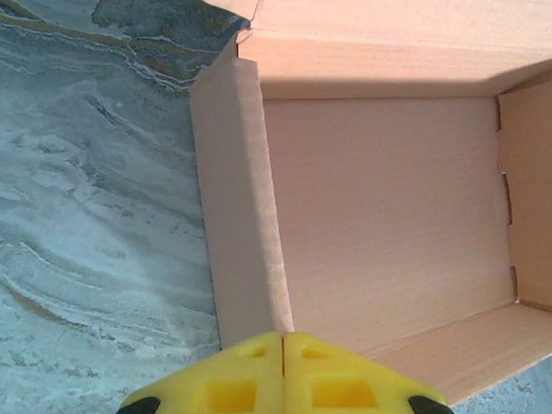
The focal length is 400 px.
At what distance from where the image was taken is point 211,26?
0.13m

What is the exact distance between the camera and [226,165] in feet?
0.34

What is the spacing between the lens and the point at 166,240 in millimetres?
122

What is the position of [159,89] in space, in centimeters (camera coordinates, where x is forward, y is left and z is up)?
(12.3, 3.6, 3.6)

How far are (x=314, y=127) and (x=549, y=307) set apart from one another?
0.13 m

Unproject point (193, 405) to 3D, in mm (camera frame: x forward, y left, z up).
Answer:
(64, 13, -32)

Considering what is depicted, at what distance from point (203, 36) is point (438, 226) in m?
0.12

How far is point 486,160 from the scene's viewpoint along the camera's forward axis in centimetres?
18.0

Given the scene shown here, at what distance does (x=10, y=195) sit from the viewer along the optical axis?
0.10 meters

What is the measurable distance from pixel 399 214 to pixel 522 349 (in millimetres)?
66

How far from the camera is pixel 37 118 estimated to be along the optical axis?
108mm

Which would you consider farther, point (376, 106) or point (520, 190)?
point (520, 190)

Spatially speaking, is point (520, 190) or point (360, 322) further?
point (520, 190)

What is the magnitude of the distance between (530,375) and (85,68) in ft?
0.77

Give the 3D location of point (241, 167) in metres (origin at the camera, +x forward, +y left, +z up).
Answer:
(0.095, 0.008, 0.009)

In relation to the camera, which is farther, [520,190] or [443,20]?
[520,190]

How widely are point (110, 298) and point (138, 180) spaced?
0.116 feet

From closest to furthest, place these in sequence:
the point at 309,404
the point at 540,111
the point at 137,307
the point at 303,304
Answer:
the point at 309,404 < the point at 137,307 < the point at 303,304 < the point at 540,111

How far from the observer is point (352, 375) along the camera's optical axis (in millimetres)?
70

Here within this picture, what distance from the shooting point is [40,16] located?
109 millimetres

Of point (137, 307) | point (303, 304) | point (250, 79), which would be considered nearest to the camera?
point (250, 79)

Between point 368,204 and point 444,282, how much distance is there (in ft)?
0.17

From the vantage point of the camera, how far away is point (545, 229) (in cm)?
16.9
